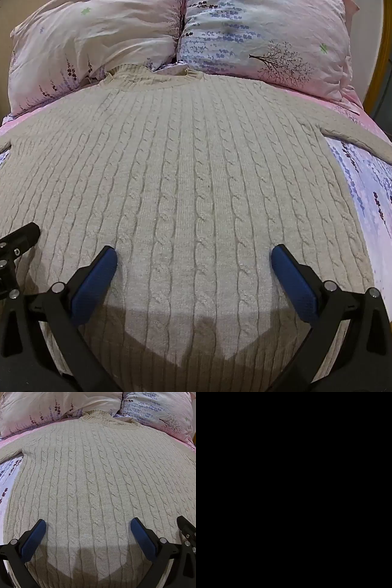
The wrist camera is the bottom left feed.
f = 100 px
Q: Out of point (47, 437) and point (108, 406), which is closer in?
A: That would be point (47, 437).
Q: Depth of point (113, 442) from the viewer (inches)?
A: 8.0 inches or so.
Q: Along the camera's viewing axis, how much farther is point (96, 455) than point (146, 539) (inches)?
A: by 3.9 inches
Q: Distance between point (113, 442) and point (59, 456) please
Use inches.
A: Straight line: 4.6 inches.
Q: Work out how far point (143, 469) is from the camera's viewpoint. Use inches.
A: I'd say 6.5 inches.
